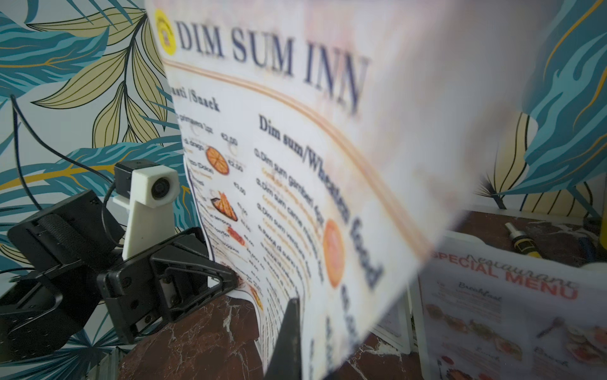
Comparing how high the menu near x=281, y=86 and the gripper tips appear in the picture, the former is higher.
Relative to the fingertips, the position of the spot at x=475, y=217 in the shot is higher.
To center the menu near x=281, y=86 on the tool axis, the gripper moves 0.6 cm to the left and 8.4 cm up.
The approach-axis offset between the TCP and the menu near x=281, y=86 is 1.1 cm.
